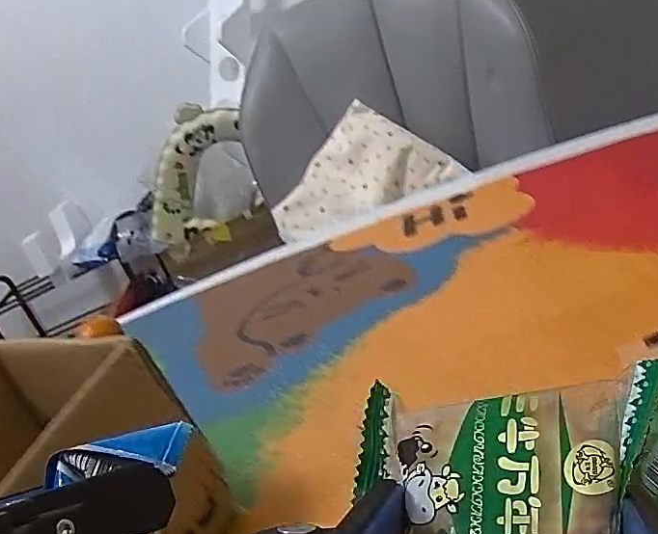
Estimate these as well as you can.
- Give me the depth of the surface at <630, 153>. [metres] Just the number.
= 0.488
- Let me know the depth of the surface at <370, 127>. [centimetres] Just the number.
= 106.4
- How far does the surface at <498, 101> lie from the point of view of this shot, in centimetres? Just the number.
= 98.0
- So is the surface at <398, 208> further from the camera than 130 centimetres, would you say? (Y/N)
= N
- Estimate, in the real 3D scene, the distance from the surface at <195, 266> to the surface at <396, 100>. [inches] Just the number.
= 36.6
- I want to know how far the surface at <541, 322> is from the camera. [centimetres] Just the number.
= 35.5
